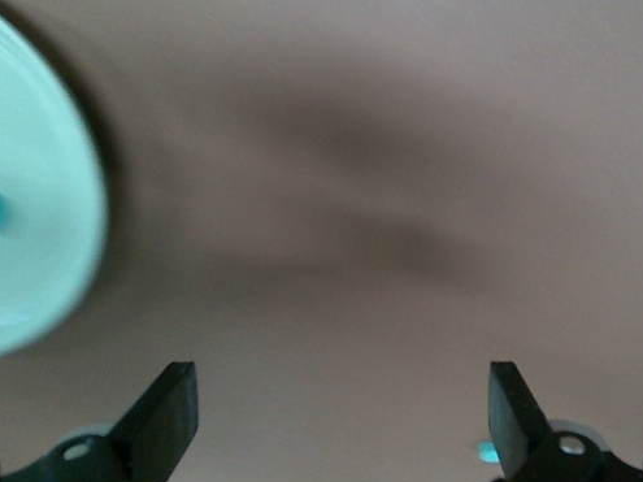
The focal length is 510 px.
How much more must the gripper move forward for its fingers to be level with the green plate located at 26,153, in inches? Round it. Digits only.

3

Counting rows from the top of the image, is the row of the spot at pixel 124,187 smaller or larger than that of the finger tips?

smaller

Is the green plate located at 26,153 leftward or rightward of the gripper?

left

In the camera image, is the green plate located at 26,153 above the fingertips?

yes

